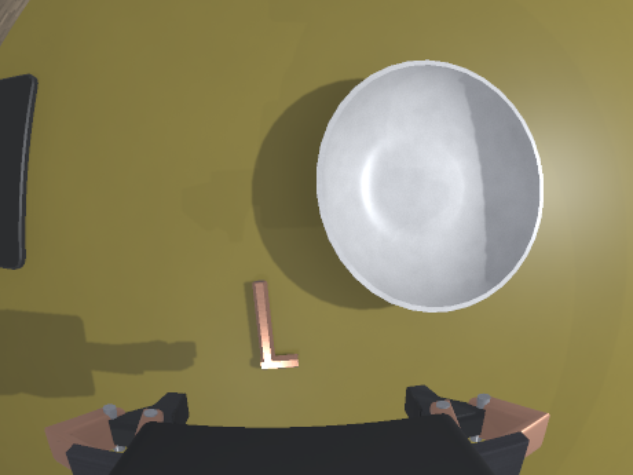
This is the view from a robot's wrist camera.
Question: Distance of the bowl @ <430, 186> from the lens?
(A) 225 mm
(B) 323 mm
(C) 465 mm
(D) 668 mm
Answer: A

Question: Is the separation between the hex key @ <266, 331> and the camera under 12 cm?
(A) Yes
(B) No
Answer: B

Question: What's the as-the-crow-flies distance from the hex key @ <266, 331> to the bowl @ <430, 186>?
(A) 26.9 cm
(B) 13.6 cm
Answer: B

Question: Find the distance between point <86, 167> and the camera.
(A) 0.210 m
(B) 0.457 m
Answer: A

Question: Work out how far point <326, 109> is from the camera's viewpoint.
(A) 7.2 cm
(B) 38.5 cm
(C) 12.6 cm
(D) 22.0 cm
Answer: D

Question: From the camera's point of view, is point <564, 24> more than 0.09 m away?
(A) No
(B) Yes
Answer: B

